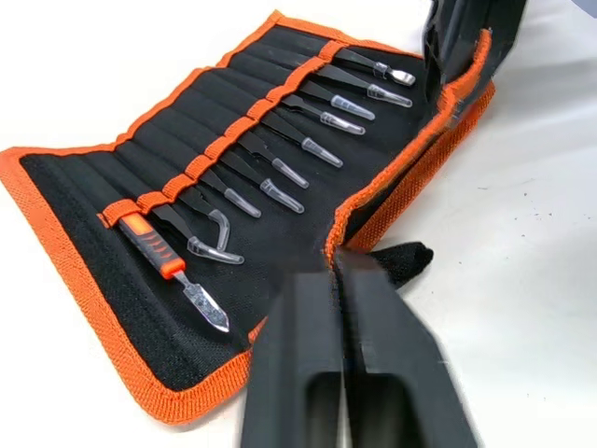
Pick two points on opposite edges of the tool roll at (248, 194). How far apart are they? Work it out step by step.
True size: about 18.2 cm
Opposite edges: (76, 299), (488, 50)
Size in pixels = sqrt((488 - 76)^2 + (299 - 50)^2) = 481 px
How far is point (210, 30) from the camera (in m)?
0.27
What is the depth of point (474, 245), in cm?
13.8
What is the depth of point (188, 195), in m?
0.16
